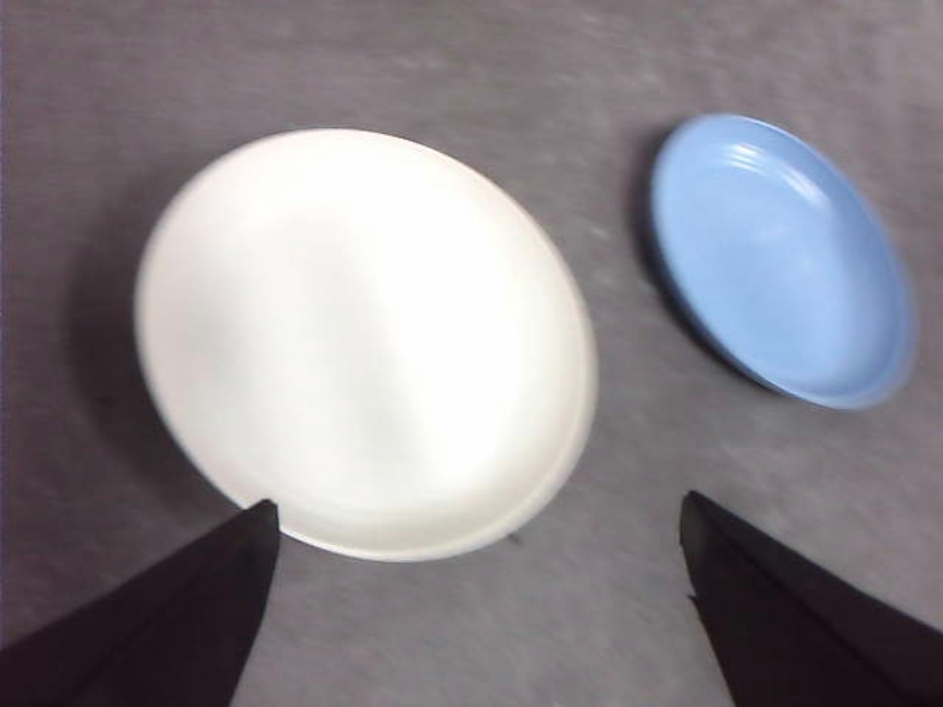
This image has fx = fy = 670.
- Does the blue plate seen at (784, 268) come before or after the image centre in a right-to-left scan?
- before
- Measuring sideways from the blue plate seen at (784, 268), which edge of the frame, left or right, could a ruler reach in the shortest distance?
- right
